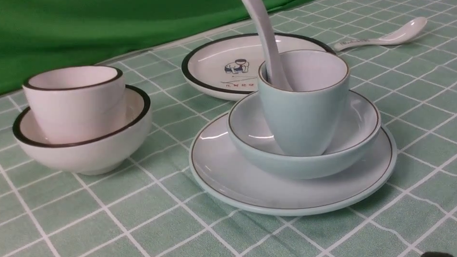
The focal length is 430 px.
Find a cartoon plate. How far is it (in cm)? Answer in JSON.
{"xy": [220, 65], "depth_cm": 56.2}
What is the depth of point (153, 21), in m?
0.633
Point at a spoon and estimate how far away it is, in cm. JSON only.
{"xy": [403, 35], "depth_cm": 60.9}
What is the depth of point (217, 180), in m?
0.352
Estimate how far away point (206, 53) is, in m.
0.570
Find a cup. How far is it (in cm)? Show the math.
Pixel: (303, 110)
Edges: (261, 102), (347, 102)
Size in pixels = 347 − 261 = 86 px
True size ≈ 6.8 cm
Depth = focal length × true size / size in pixels = 430 × 6.8 / 86 = 34.0 cm
